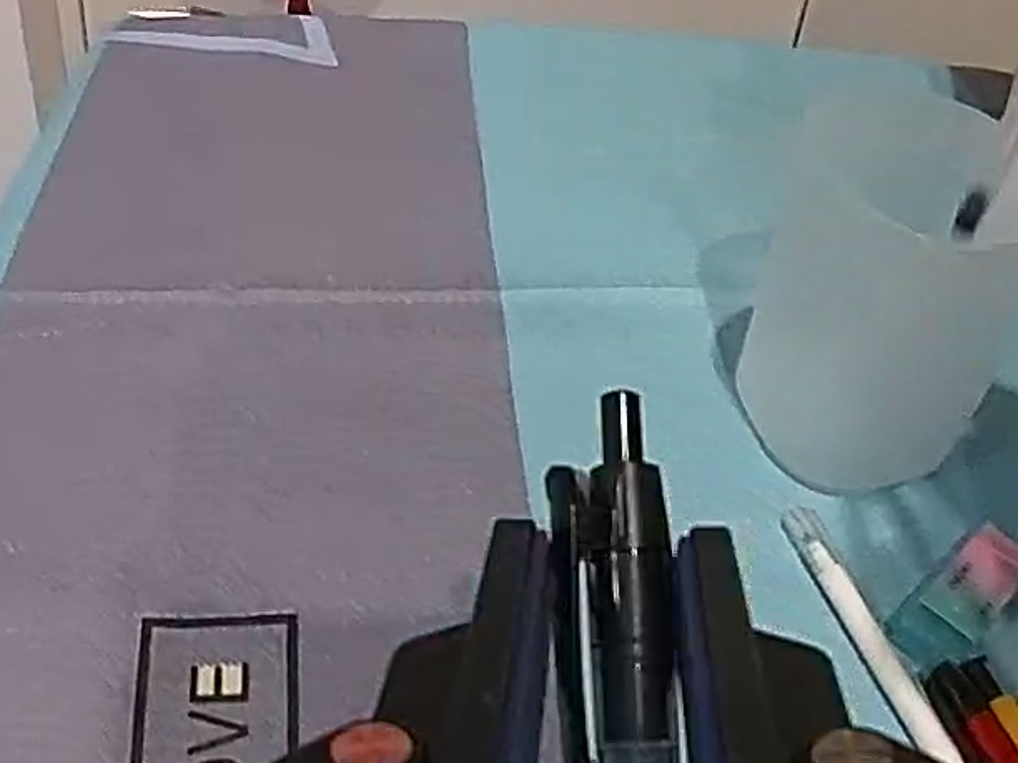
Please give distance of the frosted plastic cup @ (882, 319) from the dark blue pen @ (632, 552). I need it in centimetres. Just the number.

14.0

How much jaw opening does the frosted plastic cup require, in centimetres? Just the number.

6.9

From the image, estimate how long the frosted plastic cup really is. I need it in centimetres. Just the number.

11.5

